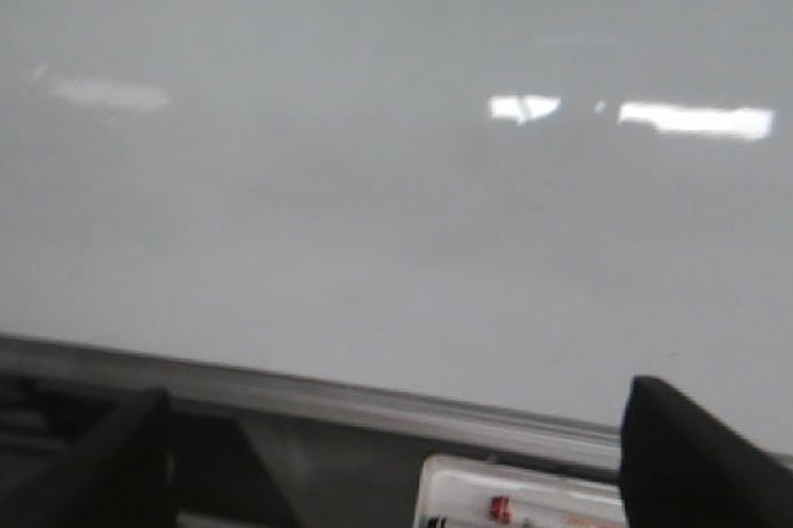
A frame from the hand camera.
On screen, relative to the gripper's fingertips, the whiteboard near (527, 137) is higher.
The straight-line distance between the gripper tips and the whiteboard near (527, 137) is 19.0 cm.
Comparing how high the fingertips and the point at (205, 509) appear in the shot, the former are higher.
